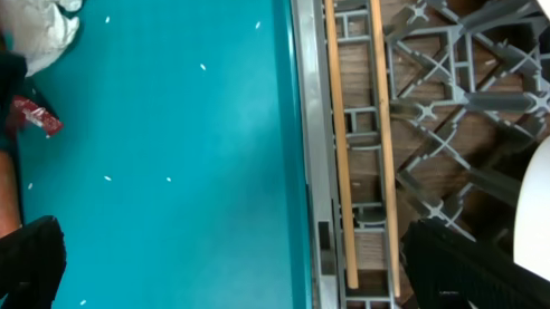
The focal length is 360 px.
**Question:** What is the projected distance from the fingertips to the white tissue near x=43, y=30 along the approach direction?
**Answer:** About 23.3 cm along the axis.

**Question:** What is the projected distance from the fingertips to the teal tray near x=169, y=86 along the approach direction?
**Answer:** About 21.8 cm along the axis.

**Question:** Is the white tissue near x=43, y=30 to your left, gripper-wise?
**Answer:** Yes

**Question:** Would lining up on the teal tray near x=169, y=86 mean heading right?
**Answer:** No

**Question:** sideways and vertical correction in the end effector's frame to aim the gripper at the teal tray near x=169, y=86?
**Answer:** Move the gripper 5.8 cm to the left and 4.2 cm down.

